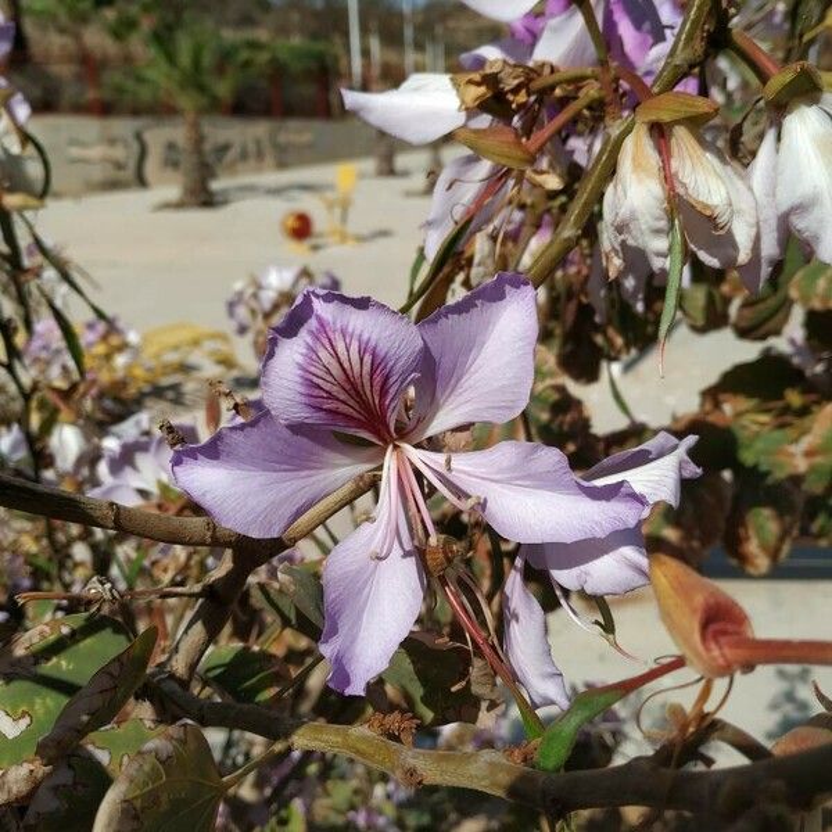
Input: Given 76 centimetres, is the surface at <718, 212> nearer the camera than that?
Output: yes
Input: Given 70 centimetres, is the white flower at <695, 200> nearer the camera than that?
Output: yes
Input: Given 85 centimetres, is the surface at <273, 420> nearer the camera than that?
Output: yes
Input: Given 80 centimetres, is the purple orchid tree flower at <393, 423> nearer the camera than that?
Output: yes
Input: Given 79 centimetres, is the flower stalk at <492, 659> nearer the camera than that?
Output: yes
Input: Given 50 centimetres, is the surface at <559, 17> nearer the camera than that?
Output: yes
